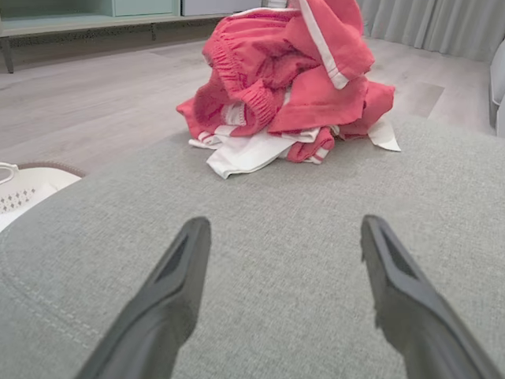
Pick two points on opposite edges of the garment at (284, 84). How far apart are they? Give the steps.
Physical size ≈ 17.7 cm
Edge pixels: (211, 147), (361, 20)
Size in pixels = √((361 - 211)² + (147 - 20)²) = 197 px
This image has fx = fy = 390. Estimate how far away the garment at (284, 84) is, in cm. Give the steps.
Depth = focal length × physical size / size in pixels = 390 × 17.7 / 197 = 35.0 cm
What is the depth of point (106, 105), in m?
1.354
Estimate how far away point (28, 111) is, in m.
1.227
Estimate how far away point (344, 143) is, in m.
0.378
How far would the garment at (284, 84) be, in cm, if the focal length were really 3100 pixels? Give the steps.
Depth = focal length × physical size / size in pixels = 3100 × 17.7 / 197 = 278.5 cm
